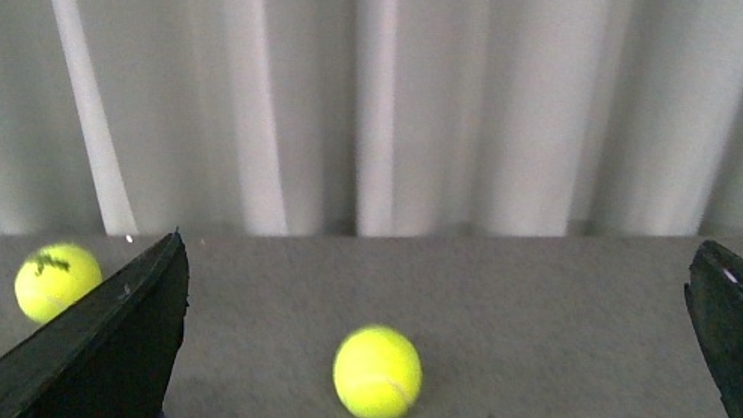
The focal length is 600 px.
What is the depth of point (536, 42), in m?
0.581
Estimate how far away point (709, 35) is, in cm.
58.0
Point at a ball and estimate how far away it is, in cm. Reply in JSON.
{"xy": [376, 369], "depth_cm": 43.8}
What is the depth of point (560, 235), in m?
0.683
